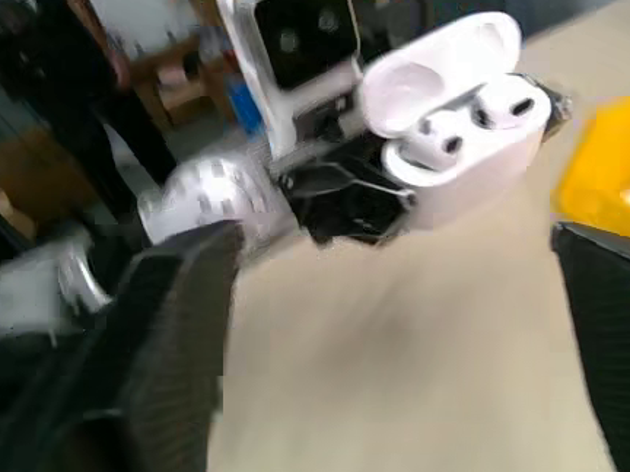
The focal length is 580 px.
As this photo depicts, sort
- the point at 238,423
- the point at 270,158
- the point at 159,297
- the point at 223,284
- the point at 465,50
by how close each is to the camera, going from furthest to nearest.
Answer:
1. the point at 238,423
2. the point at 270,158
3. the point at 465,50
4. the point at 223,284
5. the point at 159,297

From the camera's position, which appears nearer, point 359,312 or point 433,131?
point 433,131

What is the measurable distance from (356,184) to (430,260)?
222 millimetres

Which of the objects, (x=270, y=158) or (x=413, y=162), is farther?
(x=270, y=158)

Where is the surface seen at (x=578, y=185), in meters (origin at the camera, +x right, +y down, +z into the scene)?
(0.173, -0.033, 0.366)

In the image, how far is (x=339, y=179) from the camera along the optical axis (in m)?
0.226

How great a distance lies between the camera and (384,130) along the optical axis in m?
0.190

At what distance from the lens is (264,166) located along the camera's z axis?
11.80 inches

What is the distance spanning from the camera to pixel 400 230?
0.223 metres

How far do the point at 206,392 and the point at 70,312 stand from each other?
27.5 centimetres

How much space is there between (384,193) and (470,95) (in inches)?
1.82

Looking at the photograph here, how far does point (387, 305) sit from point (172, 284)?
341mm

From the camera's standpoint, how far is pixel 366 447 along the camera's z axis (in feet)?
1.040

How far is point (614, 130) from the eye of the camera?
364mm

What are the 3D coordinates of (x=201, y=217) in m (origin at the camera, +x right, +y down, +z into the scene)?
(-0.060, -0.010, 0.313)

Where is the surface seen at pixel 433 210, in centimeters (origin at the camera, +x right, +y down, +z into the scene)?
(4.3, -1.0, 20.5)

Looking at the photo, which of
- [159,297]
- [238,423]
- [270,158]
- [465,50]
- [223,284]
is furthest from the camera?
[238,423]

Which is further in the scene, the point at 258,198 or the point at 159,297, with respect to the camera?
the point at 258,198

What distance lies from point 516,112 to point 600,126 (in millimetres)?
214

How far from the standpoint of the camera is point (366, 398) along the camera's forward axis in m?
0.345

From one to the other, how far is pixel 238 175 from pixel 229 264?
0.214m

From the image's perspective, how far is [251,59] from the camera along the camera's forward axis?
240 millimetres

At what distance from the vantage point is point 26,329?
0.325 m
